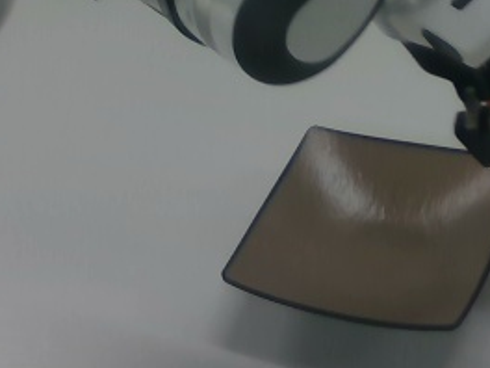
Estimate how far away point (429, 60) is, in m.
0.781
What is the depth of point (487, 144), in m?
0.799
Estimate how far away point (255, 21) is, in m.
0.655
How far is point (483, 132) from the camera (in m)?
0.782
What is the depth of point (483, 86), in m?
0.794
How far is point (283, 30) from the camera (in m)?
0.655
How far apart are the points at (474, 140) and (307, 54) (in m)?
0.185
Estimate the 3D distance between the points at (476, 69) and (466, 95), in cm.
2.9
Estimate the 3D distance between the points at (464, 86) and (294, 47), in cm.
18.5
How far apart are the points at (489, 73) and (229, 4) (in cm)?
24.0
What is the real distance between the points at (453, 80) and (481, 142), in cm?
4.7
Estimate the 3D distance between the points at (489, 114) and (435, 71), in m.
0.069
